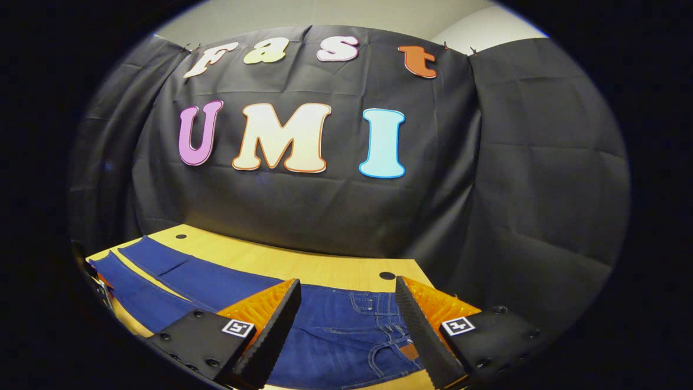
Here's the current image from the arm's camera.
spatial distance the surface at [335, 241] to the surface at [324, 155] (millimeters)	353
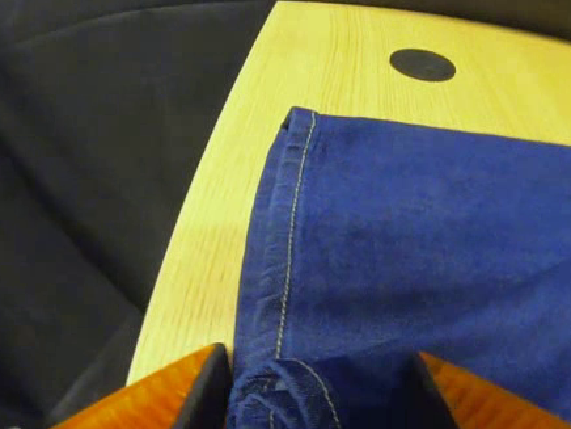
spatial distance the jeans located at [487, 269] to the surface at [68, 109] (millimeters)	499
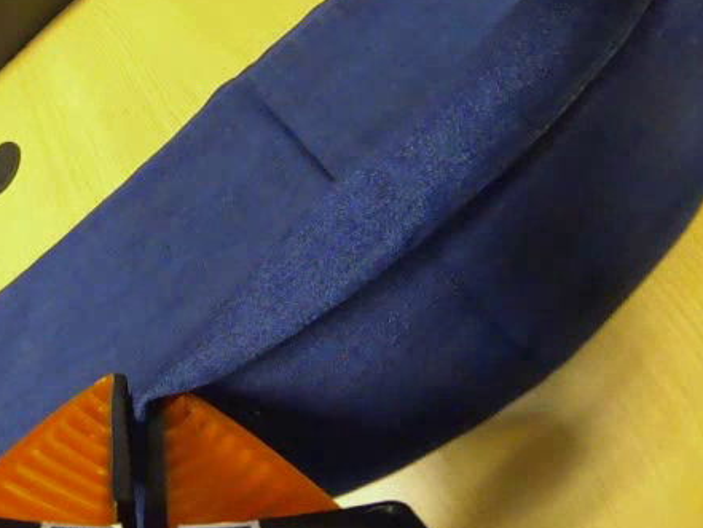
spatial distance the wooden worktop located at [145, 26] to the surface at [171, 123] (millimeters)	132
